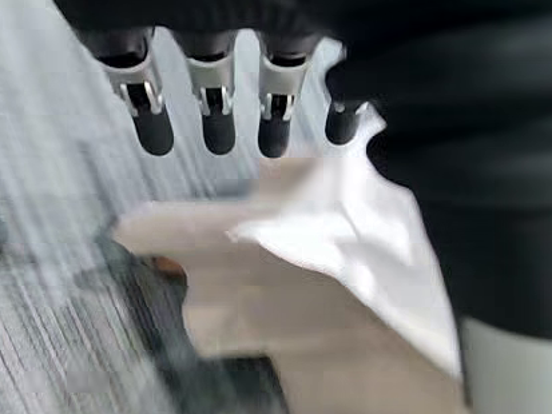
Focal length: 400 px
Question: How far away from the viewer does the surface at (67, 297) sit?
Answer: Somewhere near 21.0in.

Question: Checking: how far is the surface at (78, 382) from my camera right now?
Answer: About 20.8in.

Question: Determine the additional camera distance of the surface at (147, 410) over the surface at (487, 278).
Answer: Looks like 19.7in.

Question: Taking depth into account, what's the distance between the surface at (78, 382) and the surface at (153, 3)?
Answer: About 22.6in, straight-line.

